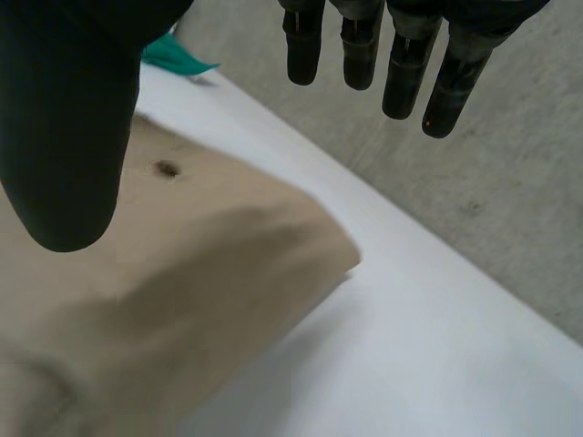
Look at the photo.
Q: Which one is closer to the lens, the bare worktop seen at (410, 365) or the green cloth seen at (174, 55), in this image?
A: the bare worktop
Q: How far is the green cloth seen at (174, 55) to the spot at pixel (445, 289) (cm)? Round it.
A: 55 centimetres
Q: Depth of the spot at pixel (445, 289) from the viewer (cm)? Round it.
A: 44 centimetres
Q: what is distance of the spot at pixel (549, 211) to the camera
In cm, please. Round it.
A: 52 centimetres
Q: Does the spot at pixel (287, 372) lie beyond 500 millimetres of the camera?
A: no
